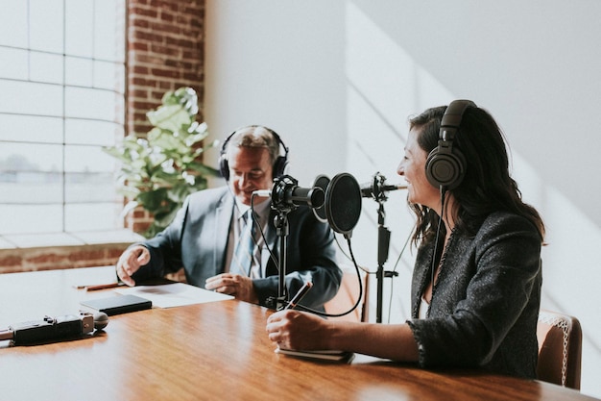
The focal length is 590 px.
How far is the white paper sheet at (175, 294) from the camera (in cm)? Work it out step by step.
Edges: (115, 290), (234, 298)
Real size parallel to the image plane: about 39.4 cm
Size in pixels = sqrt((234 - 115)^2 + (298 - 290)^2) = 119 px
Depth = focal length * real size / size in pixels = 590 * 39.4 / 119 = 195.3 cm
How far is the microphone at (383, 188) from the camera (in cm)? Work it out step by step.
Edges: (360, 186), (406, 186)
Real size parallel to the image plane: about 14.4 cm
Size in pixels = 406 - 360 = 46 px
Depth = focal length * real size / size in pixels = 590 * 14.4 / 46 = 184.7 cm
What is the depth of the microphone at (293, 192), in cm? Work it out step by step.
Edges: (252, 194), (324, 201)
Real size parallel to the image plane: about 20.0 cm
Size in pixels = sqrt((324 - 252)^2 + (201 - 194)^2) = 72 px
Depth = focal length * real size / size in pixels = 590 * 20.0 / 72 = 163.9 cm
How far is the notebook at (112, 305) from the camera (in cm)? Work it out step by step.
Edges: (80, 303), (152, 306)
Real size parallel to the image plane: about 21.2 cm
Size in pixels = sqrt((152 - 80)^2 + (306 - 303)^2) = 72 px
Depth = focal length * real size / size in pixels = 590 * 21.2 / 72 = 173.7 cm
